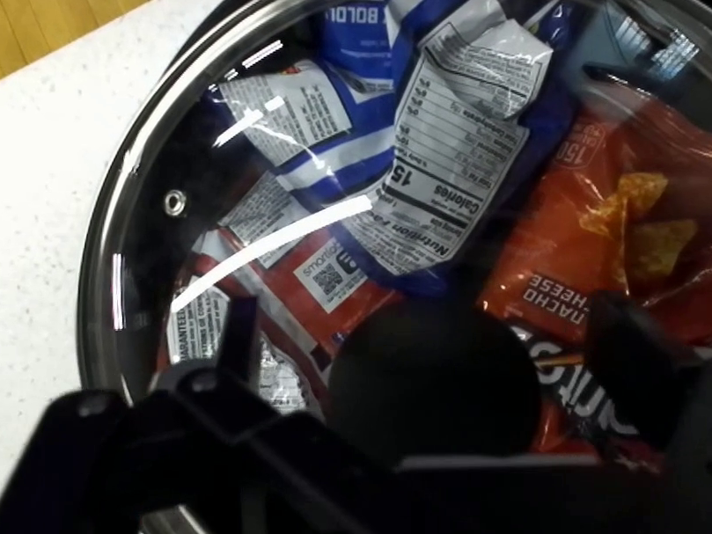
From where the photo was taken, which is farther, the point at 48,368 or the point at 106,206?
the point at 48,368

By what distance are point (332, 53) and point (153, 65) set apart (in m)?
0.11

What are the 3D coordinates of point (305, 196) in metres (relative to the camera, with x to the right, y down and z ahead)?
(-0.019, -0.027, 0.245)

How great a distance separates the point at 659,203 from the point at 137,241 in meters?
0.20

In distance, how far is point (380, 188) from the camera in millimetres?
235

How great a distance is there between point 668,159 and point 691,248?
0.03 meters

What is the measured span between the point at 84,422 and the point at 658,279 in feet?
0.67

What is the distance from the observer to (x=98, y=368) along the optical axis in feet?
0.85

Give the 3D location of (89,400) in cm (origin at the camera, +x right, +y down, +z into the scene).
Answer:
(-4.5, 2.3, 10.6)

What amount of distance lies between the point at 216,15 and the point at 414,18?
7.4cm

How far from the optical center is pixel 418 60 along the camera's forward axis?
0.23 m

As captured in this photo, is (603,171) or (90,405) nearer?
(90,405)

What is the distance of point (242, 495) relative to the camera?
0.10 meters

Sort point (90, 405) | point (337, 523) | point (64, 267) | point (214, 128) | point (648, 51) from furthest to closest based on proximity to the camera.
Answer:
point (64, 267) > point (214, 128) > point (648, 51) > point (90, 405) > point (337, 523)

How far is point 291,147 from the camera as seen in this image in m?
0.24

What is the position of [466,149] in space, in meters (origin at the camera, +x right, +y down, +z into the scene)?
(0.039, -0.042, 0.231)

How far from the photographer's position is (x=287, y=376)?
25.1 cm

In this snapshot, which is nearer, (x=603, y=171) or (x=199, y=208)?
(x=603, y=171)

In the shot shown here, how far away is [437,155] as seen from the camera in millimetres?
231

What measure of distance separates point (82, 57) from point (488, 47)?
0.20 meters

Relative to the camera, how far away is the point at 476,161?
9.17 inches

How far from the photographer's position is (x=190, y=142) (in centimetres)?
25.2

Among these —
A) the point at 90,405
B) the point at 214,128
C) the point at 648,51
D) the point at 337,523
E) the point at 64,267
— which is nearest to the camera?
the point at 337,523
